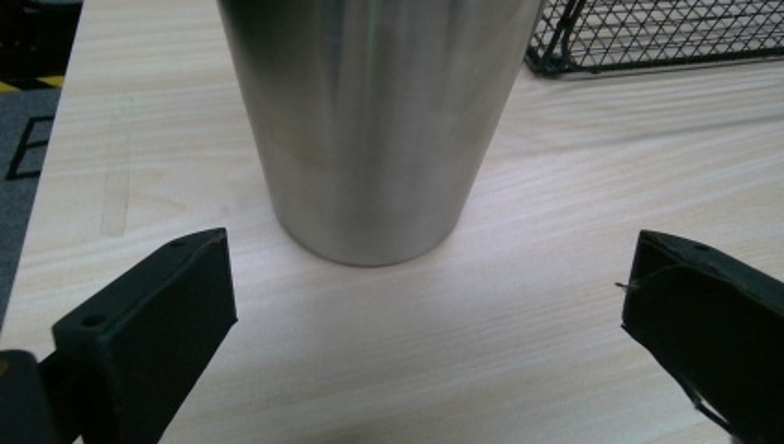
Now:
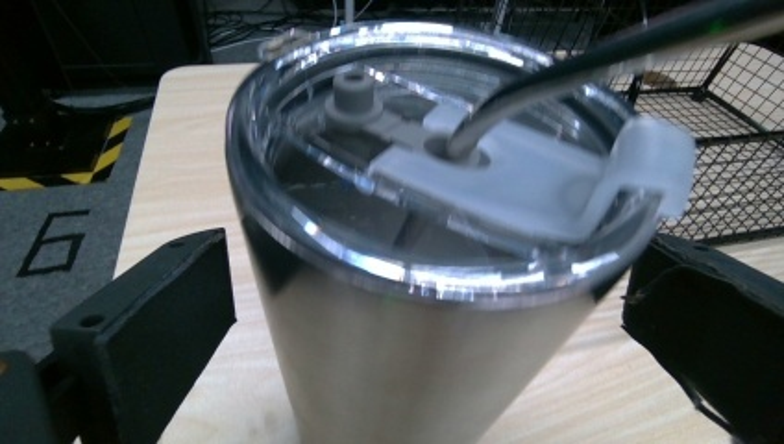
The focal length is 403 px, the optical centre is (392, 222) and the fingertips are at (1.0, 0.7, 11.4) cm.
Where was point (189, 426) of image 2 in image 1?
[151, 204]
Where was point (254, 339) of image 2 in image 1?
[227, 131]
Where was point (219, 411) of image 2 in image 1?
[186, 192]
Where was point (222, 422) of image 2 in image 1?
[190, 201]
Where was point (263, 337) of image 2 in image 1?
[239, 130]
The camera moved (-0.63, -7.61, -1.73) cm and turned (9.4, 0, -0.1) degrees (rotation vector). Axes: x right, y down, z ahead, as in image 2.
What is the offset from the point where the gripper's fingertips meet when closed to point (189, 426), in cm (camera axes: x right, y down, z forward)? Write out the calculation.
In image 1: (151, 204)
Lens distortion: small
Without the rotation = (151, 204) rotated by (-9.4, 0, 0.1) degrees = (150, 270)
Shift in y = 270 - 426 = -156 px
Pixels from centre = 270 - 222 = 48 px
Depth = (focal length × move down - pixels from centre × move ahead) / shift = (403 × (-7.61) - 48 × (-1.73)) / (-156) = (-3066.83 - (-83.04)) / (-156) = -2983.79 / (-156) = 19.1 cm
Right of the camera ≈ -9.7 cm
Down from the camera ≈ 9.7 cm
From the fingertips = (right, down, depth) - fingertips = (-9.7, 9.7, 19.1) - (1.0, 0.7, 11.4) = (-10.7, 9.0, 7.7) cm
Between the fingers? no
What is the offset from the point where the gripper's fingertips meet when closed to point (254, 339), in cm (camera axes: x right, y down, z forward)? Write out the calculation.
In image 1: (227, 131)
Lens distortion: small
Without the rotation = (227, 131) rotated by (-9.4, 0, 0.1) degrees = (231, 198)
Shift in y = 198 - 339 = -141 px
Pixels from centre = 198 - 222 = -24 px
Depth = (focal length × move down - pixels from centre × move ahead) / shift = (403 × (-7.61) - (-24) × (-1.73)) / (-141) = (-3066.83 - 41.52) / (-141) = -3108.35 / (-141) = 22.0 cm
Right of the camera = (x - centre x) × depth / focal length = (254 - 392) × 22.0 / 403 = -7.5 cm
Down from the camera = (y - centre y) × depth / focal length = (339 - 222) × 22.0 / 403 = 6.4 cm
From the fingertips = (right, down, depth) - fingertips = (-7.5, 6.4, 22.0) - (1.0, 0.7, 11.4) = (-8.5, 5.7, 10.6) cm
Between the fingers? no
